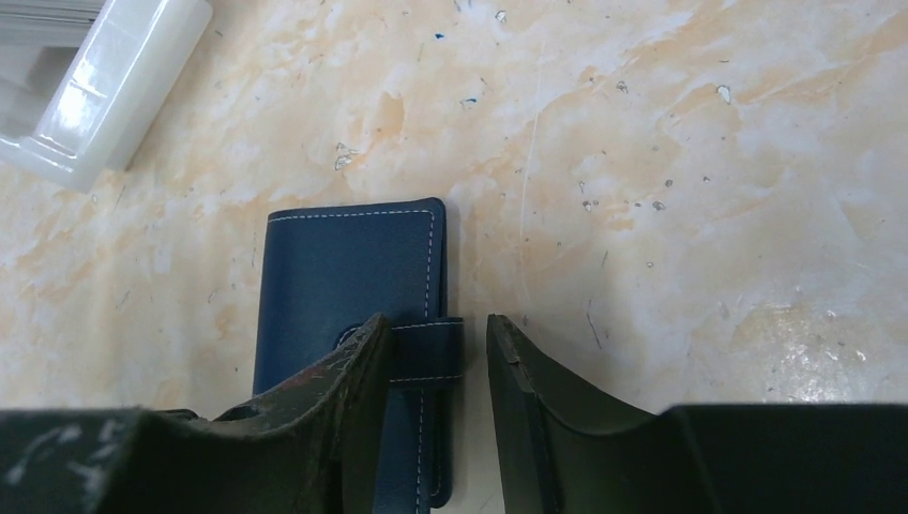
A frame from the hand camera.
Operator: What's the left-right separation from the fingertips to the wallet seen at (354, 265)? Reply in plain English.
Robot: The lateral move that lines the hand up with the wallet seen at (354, 265) is 3 cm to the left.
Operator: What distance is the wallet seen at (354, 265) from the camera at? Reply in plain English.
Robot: In this image, the depth of the wallet seen at (354, 265) is roughly 17 cm.
